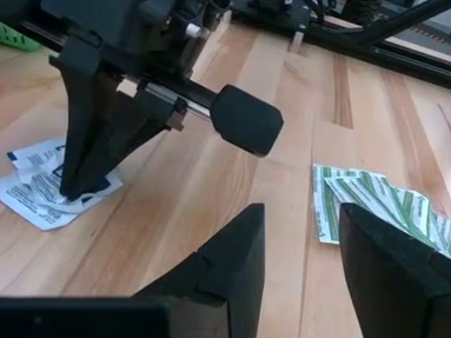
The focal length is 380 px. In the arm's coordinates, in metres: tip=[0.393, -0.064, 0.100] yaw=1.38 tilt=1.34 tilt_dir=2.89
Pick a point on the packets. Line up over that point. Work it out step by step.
Packets: pixel (38, 181)
Spot straight below the gripper: below the picture
Offset right in the picture ~ -0.133 m
Offset up in the picture ~ 0.103 m
Picture right, in the arm's axes = (cos(yaw), sin(yaw)) = (cos(1.38), sin(1.38)) = (0.190, 0.982)
Picture up, in the arm's axes = (-sin(yaw), cos(yaw)) = (-0.982, 0.190)
Move = offset right * picture right + offset up * picture up = -0.133 * (0.190, 0.982) + 0.103 * (-0.982, 0.190) = (-0.126, -0.111) m
New position = tip + move = (0.393, -0.064) + (-0.126, -0.111) = (0.267, -0.175) m
Length of the move = sqrt((-0.126)**2 + (-0.111)**2) = 0.168 m
Already lined up (within 0.02 m)? 0.168 >= 0.02, so no
